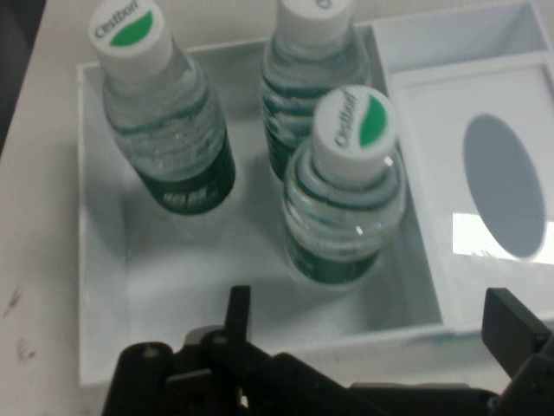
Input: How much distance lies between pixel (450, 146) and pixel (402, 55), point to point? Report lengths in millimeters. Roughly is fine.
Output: Close to 99mm.
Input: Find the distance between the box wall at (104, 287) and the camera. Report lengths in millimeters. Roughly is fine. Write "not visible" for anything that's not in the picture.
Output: Close to 325mm.
